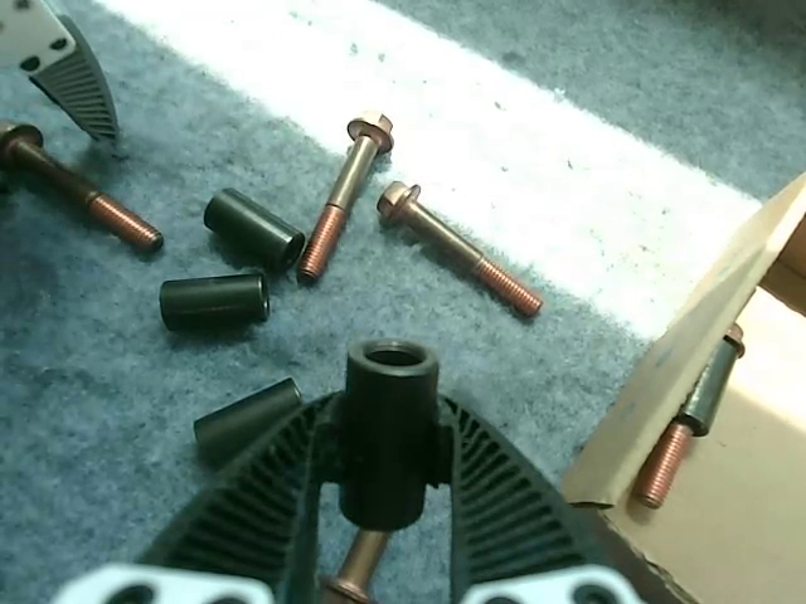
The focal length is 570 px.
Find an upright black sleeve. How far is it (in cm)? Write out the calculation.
Position in the image: (393, 376)
Edges: (389, 339), (389, 530)
Size in pixels = 530 - 339 = 191 px
Real size ≈ 4.0 cm
Depth = focal length × real size / size in pixels = 570 × 4.0 / 191 = 11.9 cm
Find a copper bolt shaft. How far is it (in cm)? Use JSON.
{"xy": [360, 561], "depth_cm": 17.4}
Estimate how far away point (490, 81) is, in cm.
26.5
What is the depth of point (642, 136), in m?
0.262
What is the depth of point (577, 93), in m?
0.268
